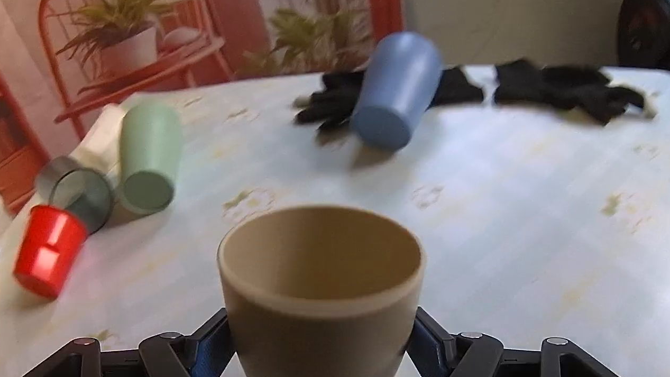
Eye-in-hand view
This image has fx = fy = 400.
If a tool sweeps the black glove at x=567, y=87 leftward in the camera image, does the black glove get closer to the beige cup at x=320, y=285?
yes

Under the rule 'ignore the beige cup at x=320, y=285 unless it is the farther of it and the black glove from the lens', is the beige cup at x=320, y=285 ignored?
yes

Compared with the beige cup at x=320, y=285, does the blue cup at x=405, y=67 need the focus ring turned more toward infinity?
yes

Which way should the camera turn, right or left, for the black glove to still be visible after whatever is at the centre of the current view has left the frame?
right

